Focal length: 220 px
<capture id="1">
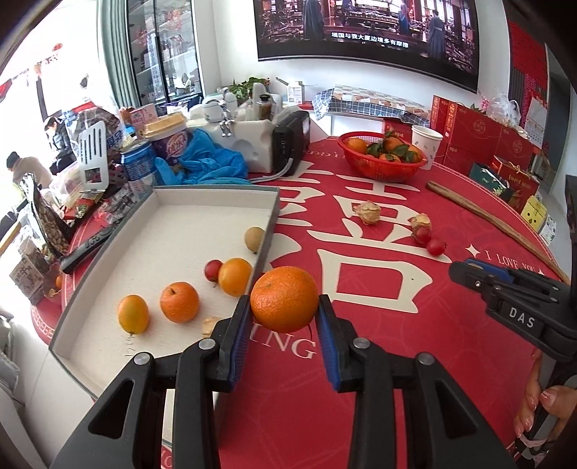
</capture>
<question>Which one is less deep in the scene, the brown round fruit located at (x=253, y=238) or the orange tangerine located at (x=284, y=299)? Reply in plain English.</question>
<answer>The orange tangerine is in front.</answer>
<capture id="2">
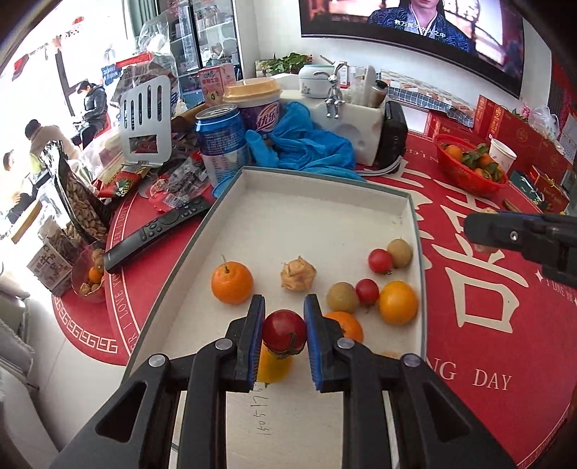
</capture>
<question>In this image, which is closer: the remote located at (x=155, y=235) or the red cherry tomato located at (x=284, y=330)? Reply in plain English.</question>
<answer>The red cherry tomato, it seems.</answer>
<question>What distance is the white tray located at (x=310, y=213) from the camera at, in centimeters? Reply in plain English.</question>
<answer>It's roughly 25.2 cm from the lens.</answer>
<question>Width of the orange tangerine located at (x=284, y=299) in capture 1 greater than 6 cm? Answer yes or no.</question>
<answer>no</answer>
